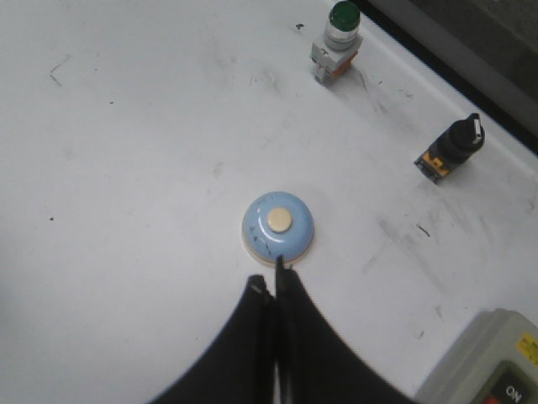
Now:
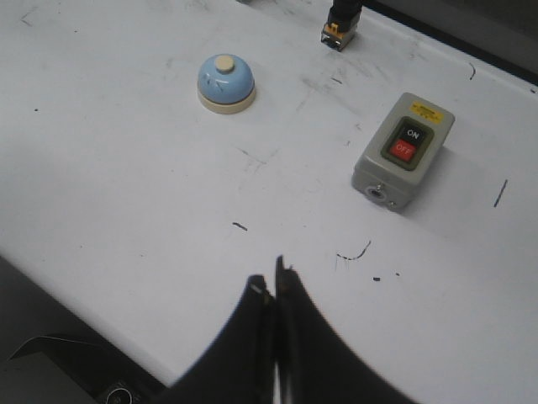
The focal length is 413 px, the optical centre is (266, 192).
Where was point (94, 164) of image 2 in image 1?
[107, 312]
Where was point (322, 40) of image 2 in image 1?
[416, 162]
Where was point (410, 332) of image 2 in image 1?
out of view
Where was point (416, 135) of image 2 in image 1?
[517, 398]
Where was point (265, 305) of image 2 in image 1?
on the gripper
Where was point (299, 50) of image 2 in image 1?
[383, 173]
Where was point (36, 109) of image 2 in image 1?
[53, 218]
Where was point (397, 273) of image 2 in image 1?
out of view
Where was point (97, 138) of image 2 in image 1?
[116, 274]
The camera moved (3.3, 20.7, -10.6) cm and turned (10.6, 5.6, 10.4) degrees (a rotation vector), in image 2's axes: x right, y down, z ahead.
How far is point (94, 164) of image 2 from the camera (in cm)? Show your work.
Match in image 1: (107, 312)
Lens distortion: small
Without the rotation = (107, 312) rotated by (-10.6, -5.6, -10.4) degrees = (78, 443)
Shift in y = 443 - 164 = 279 px
Pixels from centre = 443 - 192 = 251 px
Depth = (focal length × move down - pixels from centre × move ahead) / shift = (413 × 20.7 - 251 × (-10.6)) / 279 = (8549.1 - (-2660.6)) / 279 = 11209.7 / 279 = 40.2 cm
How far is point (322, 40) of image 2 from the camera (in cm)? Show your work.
Match in image 1: (416, 162)
Lens distortion: small
Without the rotation = (416, 162) rotated by (-10.6, -5.6, -10.4) degrees = (371, 216)
Shift in y = 216 - 40 = 176 px
Pixels from centre = 216 - 192 = 24 px
Depth = (focal length × move down - pixels from centre × move ahead) / shift = (413 × 20.7 - 24 × (-10.6)) / 176 = (8549.1 - (-254.4)) / 176 = 8803.5 / 176 = 50.0 cm
